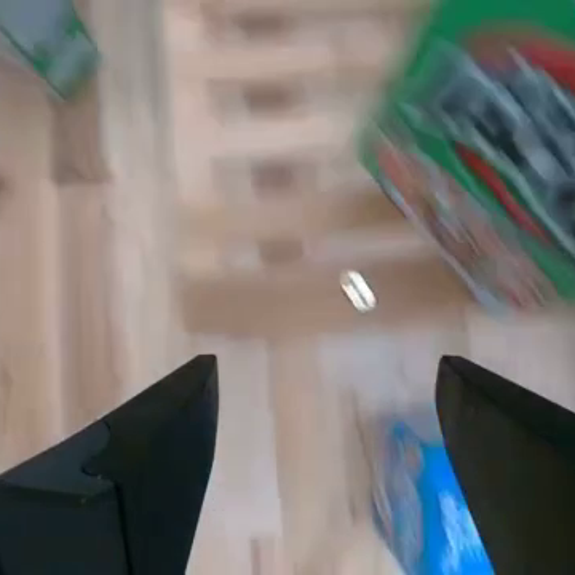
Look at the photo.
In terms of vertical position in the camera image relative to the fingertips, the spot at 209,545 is further down.
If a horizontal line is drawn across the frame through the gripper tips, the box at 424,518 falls below it.
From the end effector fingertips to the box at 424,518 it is 14.9 cm.
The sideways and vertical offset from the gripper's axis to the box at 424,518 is 5.1 cm to the right and 11.6 cm down.
